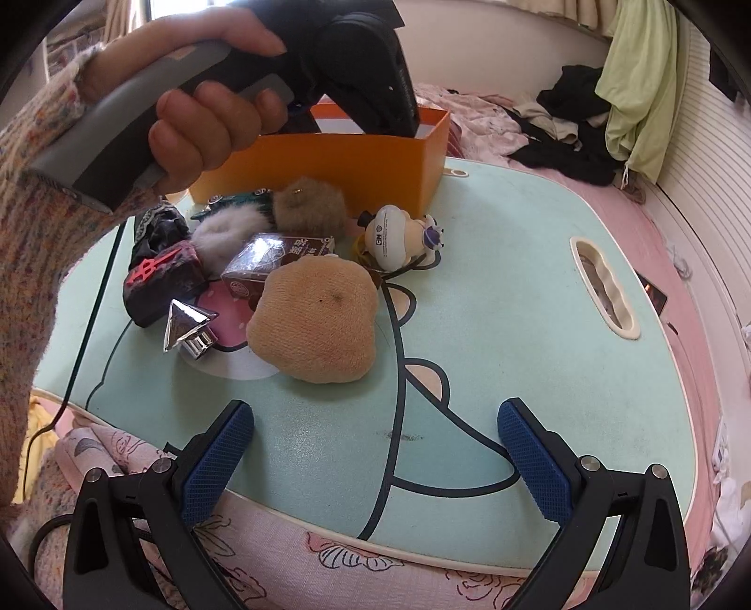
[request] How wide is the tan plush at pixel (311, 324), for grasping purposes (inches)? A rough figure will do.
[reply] about 2 in
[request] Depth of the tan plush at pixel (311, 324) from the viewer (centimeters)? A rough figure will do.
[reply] about 11 cm
